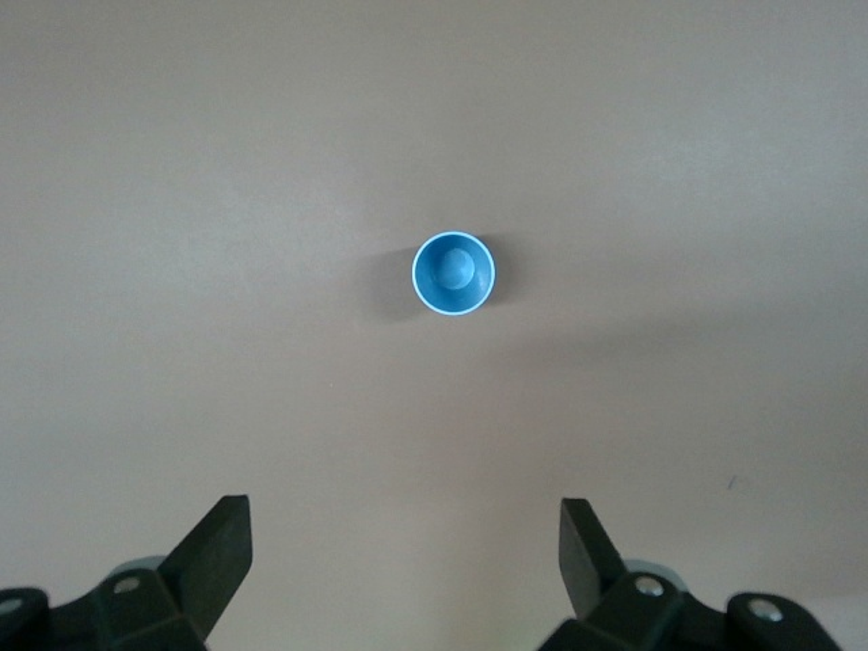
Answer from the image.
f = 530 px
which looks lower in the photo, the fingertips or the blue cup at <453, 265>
In the photo, the fingertips appear lower than the blue cup at <453, 265>.
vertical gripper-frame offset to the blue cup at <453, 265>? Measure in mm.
Jog 98 mm up.
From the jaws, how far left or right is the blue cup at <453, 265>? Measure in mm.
27 mm right.
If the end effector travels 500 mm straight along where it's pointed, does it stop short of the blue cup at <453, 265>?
No.
